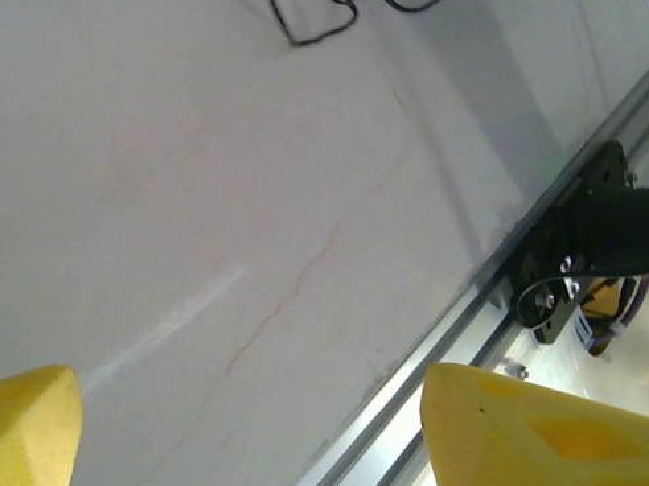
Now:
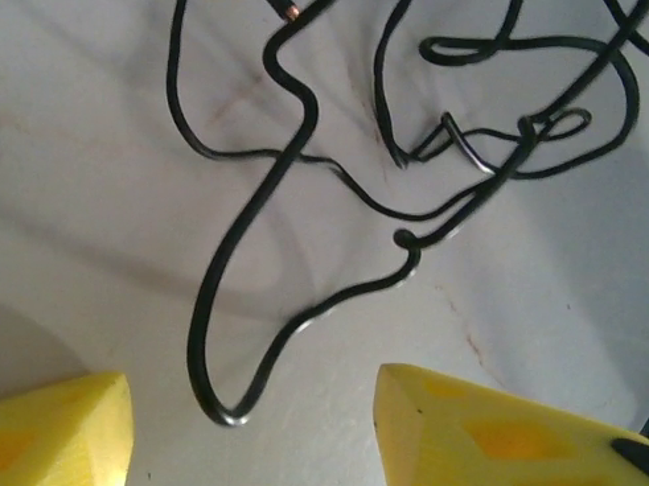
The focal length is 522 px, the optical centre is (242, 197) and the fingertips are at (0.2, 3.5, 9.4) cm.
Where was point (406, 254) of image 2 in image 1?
[350, 16]
